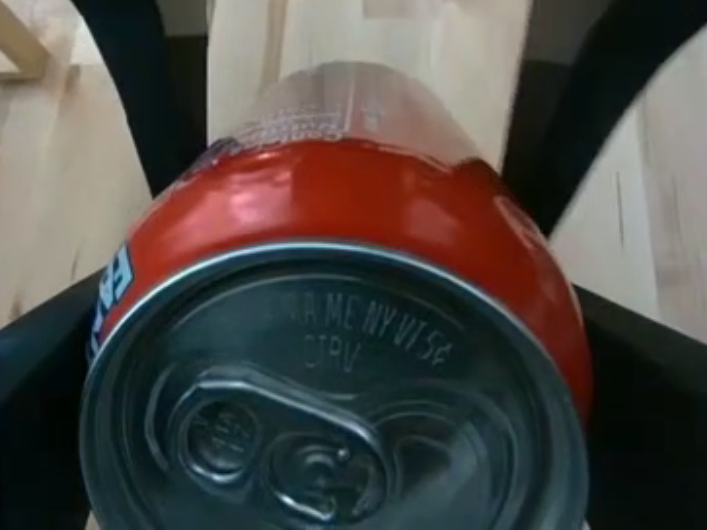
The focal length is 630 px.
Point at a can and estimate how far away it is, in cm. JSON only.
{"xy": [339, 382], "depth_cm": 6.6}
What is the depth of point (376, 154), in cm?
7.3
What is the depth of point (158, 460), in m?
0.069
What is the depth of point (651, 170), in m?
0.289
